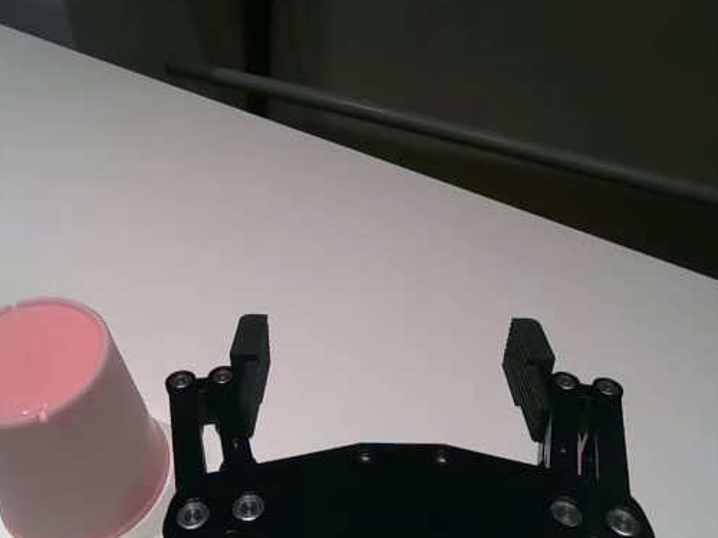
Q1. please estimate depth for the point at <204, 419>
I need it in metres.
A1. 0.138 metres

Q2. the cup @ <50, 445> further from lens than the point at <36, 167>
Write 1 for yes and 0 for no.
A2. 0

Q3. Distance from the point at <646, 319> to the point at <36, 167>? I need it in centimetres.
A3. 41.1 centimetres

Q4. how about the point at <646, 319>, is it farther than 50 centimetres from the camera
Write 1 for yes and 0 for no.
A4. 0

